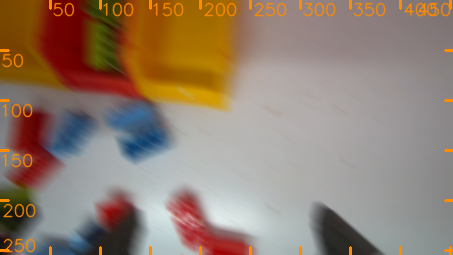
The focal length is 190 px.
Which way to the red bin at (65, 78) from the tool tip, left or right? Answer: Left
